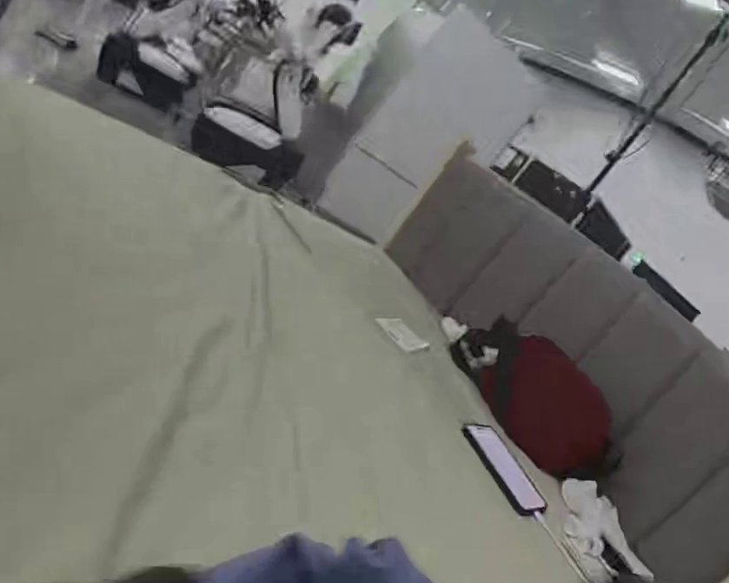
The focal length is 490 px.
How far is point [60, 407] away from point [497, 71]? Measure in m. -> 3.478 m
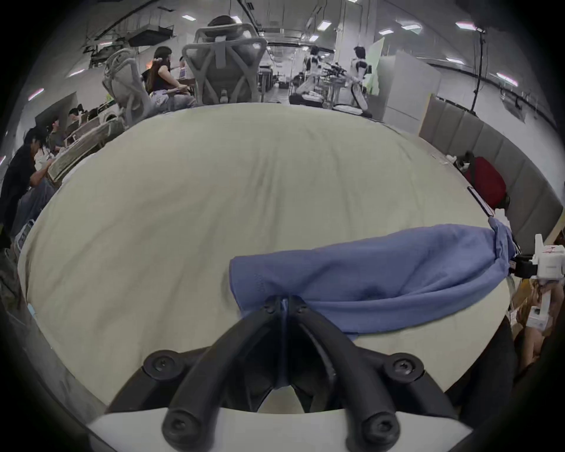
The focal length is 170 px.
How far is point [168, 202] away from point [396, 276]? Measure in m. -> 0.267 m
